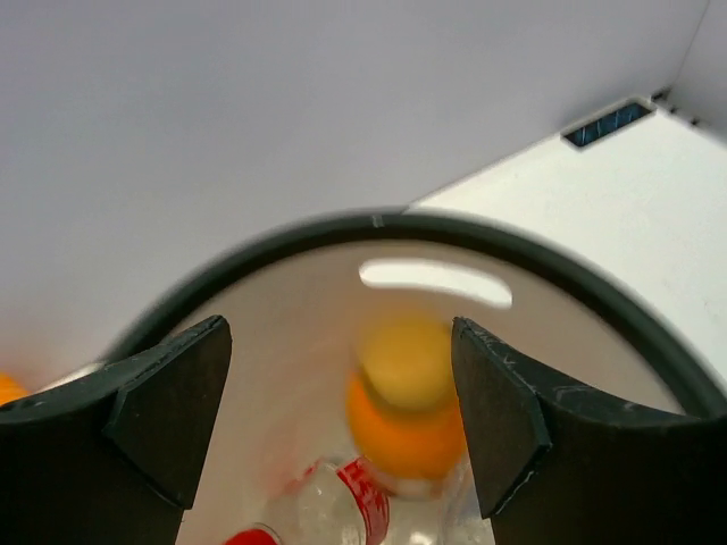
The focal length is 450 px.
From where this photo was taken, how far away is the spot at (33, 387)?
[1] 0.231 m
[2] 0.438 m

2

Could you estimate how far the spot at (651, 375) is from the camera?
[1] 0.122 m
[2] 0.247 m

1

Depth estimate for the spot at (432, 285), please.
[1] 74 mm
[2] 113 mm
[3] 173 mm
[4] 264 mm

3

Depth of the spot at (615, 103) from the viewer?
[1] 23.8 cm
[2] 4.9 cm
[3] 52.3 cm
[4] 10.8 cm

3

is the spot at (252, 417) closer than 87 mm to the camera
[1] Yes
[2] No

2

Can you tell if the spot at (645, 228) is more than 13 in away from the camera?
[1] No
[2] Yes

2

